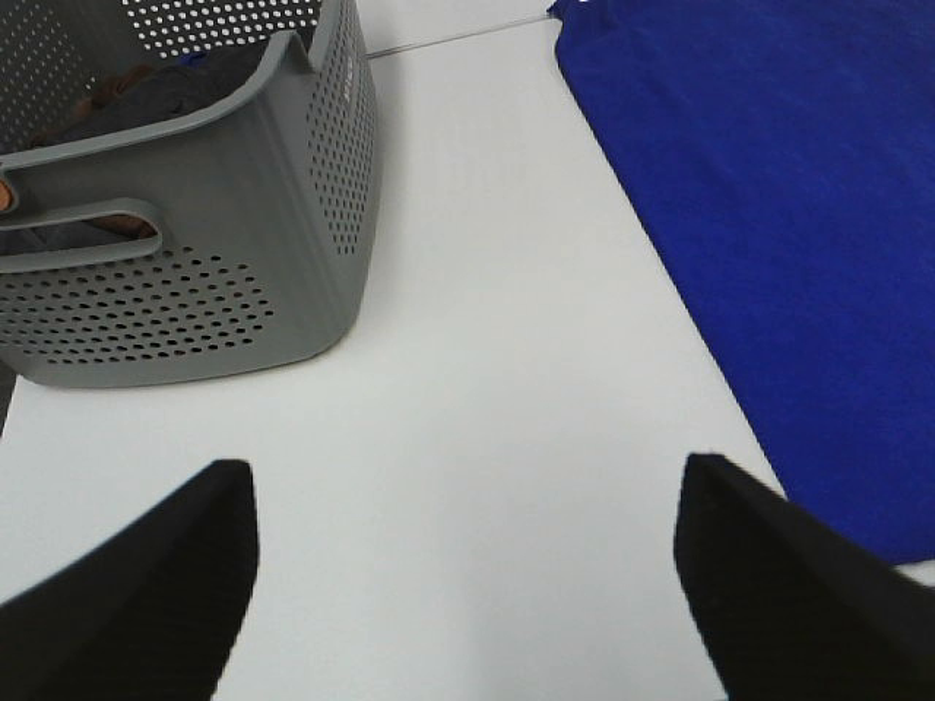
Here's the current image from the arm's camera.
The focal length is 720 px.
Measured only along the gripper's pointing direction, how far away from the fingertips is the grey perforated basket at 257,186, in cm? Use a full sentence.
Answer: The grey perforated basket at 257,186 lies ahead of the gripper tips, along the gripper axis, by 25.3 centimeters.
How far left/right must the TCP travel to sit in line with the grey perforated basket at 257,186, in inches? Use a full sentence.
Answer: The lateral offset of the grey perforated basket at 257,186 from the gripper fingertips is 3.8 inches left.
